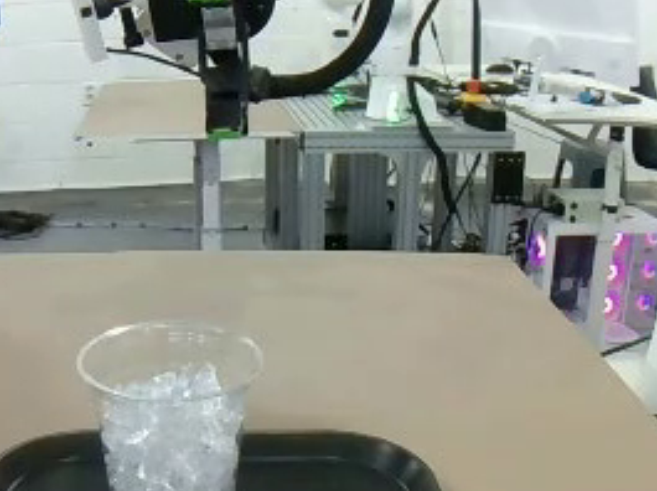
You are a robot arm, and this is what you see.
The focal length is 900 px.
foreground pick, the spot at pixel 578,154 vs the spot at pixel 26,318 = the spot at pixel 26,318
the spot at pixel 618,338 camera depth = 2.79m
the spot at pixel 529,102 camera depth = 2.52m
